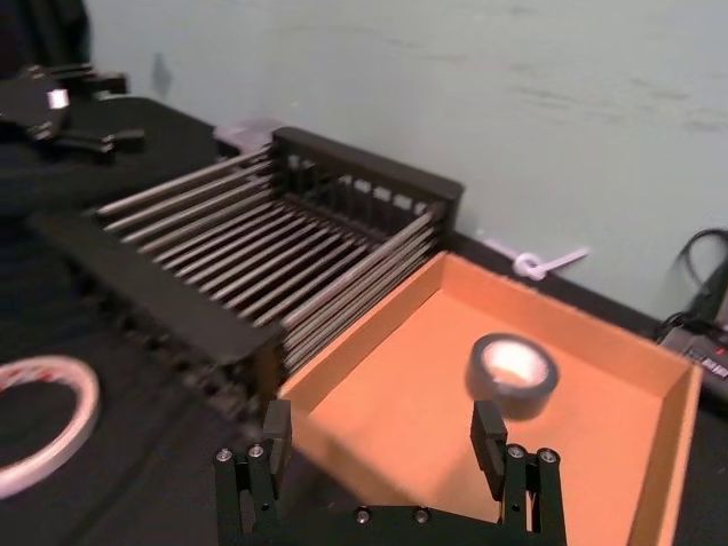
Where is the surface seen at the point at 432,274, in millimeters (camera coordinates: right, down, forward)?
(58, 1, 384)

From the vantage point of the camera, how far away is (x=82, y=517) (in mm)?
235

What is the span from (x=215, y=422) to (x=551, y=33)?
38.4 centimetres

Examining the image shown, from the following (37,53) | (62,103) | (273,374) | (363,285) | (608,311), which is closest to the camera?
(273,374)

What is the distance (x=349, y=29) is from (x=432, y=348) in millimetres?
354

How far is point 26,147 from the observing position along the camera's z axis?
347 millimetres

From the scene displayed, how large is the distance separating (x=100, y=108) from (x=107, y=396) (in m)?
0.673

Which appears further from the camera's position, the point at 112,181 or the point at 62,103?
the point at 112,181

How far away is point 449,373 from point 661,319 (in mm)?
212

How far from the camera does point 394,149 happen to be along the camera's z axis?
51.6cm

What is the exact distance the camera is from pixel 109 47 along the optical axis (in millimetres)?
872

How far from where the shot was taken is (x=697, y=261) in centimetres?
35.7

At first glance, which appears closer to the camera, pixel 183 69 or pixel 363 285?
pixel 363 285

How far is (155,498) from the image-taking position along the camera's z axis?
0.245 metres

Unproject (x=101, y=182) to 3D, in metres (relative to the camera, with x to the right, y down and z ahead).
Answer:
(-0.323, -0.111, 0.553)

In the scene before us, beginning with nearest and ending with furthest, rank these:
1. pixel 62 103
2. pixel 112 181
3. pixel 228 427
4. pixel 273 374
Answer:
pixel 273 374 → pixel 228 427 → pixel 62 103 → pixel 112 181

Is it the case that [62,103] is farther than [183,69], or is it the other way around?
[183,69]

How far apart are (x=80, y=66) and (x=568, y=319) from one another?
465 mm

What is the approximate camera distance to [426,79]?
0.451 metres

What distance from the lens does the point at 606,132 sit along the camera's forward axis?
1.189 feet

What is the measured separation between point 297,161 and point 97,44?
709 mm

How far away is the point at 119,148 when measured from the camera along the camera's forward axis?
358 millimetres

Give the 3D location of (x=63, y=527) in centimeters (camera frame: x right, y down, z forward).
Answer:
(-15.6, 13.2, 23.1)
